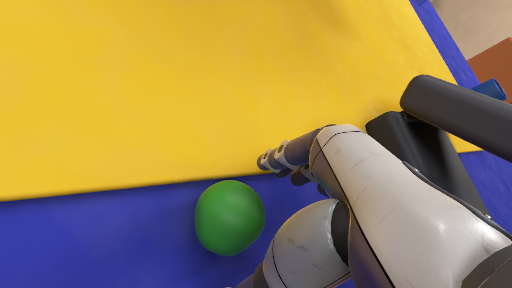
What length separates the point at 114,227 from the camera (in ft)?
0.635

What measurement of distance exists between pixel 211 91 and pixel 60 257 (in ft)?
0.627

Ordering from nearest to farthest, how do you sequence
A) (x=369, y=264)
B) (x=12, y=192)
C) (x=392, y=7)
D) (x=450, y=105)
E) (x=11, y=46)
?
1. (x=369, y=264)
2. (x=12, y=192)
3. (x=11, y=46)
4. (x=450, y=105)
5. (x=392, y=7)

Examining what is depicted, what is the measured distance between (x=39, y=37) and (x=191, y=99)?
127 mm

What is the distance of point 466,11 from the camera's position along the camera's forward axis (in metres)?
4.023

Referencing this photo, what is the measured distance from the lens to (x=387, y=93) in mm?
566

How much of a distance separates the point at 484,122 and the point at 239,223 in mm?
328

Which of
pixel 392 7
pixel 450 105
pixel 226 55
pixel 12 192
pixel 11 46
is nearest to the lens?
pixel 12 192

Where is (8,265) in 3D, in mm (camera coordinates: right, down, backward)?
(-144, 71, -156)

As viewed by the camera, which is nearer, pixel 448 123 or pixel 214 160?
pixel 214 160

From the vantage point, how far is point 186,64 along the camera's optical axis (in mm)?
285

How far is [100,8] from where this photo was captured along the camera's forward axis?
0.253 meters

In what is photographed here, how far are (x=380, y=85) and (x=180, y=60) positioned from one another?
0.442 m

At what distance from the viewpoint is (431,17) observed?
129.3cm

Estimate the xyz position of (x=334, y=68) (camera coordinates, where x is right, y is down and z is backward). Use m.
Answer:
(0.139, -0.134, -0.475)

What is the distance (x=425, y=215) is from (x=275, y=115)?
0.877ft

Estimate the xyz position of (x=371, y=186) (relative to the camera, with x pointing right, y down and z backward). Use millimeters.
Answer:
(38, 14, -89)

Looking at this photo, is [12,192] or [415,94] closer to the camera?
[12,192]

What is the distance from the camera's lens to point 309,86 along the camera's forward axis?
0.404 metres

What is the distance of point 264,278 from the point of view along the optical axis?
0.114m

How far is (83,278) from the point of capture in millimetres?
172

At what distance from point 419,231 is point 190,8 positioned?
34.0cm
